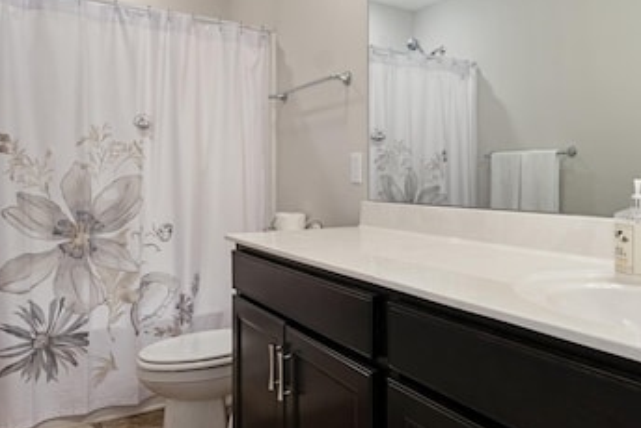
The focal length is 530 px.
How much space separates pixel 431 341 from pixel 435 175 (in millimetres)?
946

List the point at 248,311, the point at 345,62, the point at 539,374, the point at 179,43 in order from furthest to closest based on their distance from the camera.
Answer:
the point at 179,43, the point at 345,62, the point at 248,311, the point at 539,374

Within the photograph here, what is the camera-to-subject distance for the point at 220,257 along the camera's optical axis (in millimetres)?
2743

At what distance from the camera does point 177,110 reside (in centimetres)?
266

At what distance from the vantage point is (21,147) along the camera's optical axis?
2.40 meters

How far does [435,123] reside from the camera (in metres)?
1.78

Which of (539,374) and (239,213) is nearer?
(539,374)

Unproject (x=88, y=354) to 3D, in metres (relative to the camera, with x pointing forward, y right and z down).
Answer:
(2.54, -0.95, 0.59)

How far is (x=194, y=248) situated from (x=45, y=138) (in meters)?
0.76

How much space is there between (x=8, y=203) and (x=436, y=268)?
1918mm

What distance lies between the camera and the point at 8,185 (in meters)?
2.38

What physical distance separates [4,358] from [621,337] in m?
2.43

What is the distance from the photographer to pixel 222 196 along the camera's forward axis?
275 cm

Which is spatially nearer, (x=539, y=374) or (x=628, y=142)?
(x=539, y=374)

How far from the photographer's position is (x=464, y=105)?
1650 mm

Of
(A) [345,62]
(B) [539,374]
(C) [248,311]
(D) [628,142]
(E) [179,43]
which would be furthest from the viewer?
(E) [179,43]

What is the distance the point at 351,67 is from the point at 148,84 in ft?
3.30

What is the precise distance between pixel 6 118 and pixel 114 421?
1.36 m

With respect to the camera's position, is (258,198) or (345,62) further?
(258,198)

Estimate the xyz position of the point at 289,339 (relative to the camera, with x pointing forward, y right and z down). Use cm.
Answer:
(143, -7, 32)

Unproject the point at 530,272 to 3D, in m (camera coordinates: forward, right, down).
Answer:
(1.09, 0.45, 0.12)

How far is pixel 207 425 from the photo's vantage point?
220 cm

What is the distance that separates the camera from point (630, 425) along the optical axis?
1.93ft
